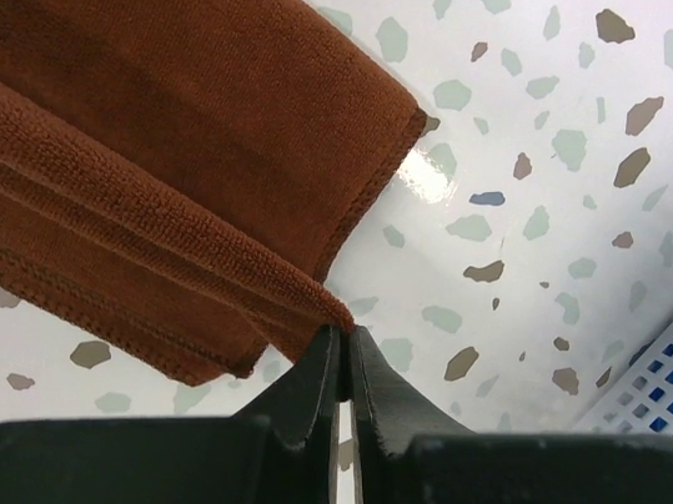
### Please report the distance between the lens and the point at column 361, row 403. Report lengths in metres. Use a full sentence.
From the viewpoint of this photo, the point at column 361, row 403 is 0.086 m away.

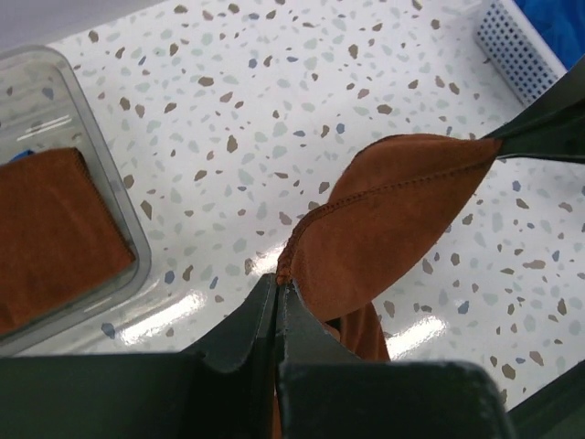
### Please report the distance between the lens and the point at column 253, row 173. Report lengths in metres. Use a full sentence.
From the viewpoint of this photo, the point at column 253, row 173 is 0.465 m away.

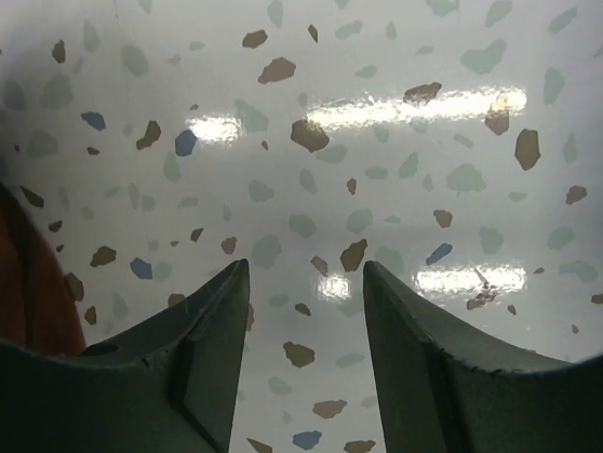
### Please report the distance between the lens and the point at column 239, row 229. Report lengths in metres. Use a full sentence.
From the viewpoint of this photo, the point at column 239, row 229 is 0.245 m away.

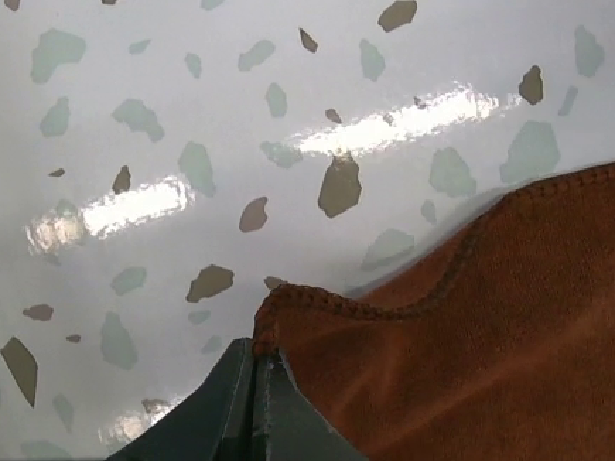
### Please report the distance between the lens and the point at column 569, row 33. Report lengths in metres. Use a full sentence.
From the viewpoint of this photo, the point at column 569, row 33 is 0.193 m away.

